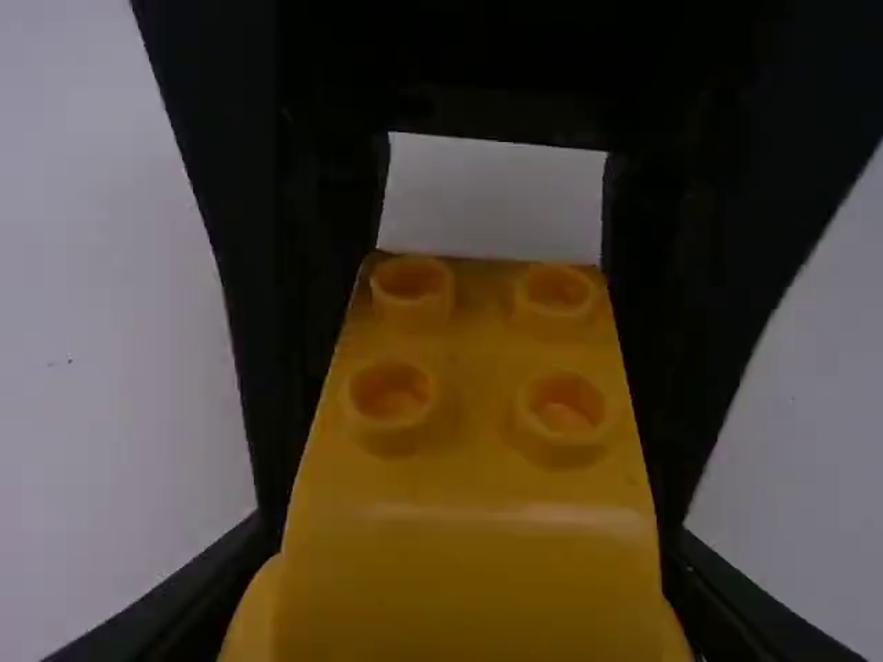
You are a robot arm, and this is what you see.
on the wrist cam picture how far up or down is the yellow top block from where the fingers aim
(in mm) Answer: up 37 mm
